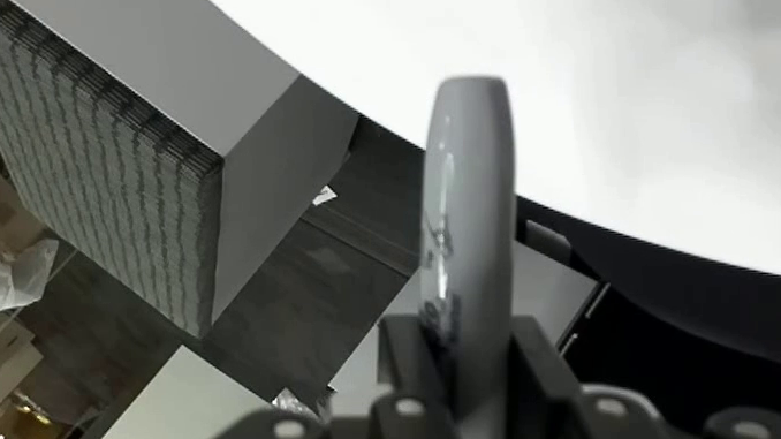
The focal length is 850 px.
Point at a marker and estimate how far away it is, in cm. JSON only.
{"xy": [469, 254], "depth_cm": 15.6}
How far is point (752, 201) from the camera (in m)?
0.285
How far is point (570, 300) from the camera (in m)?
1.571
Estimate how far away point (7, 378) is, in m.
4.314
